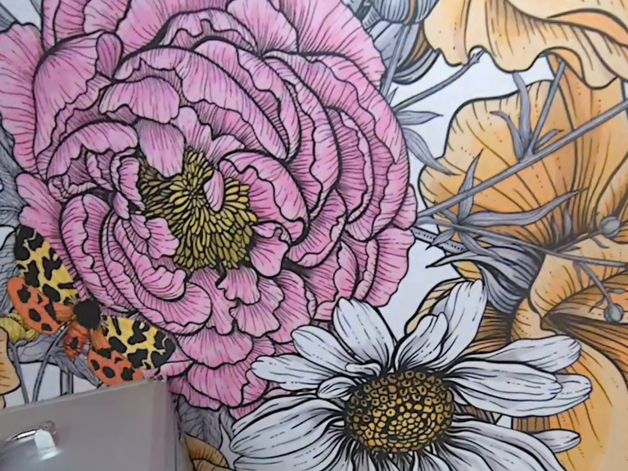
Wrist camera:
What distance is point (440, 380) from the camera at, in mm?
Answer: I'd say 456 mm.
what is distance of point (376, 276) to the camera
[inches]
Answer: Estimated at 18.0 in.
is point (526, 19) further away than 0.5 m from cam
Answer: nope
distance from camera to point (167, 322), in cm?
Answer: About 53.5 cm from the camera.
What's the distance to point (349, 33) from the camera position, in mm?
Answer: Around 429 mm.
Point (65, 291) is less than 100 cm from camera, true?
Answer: yep
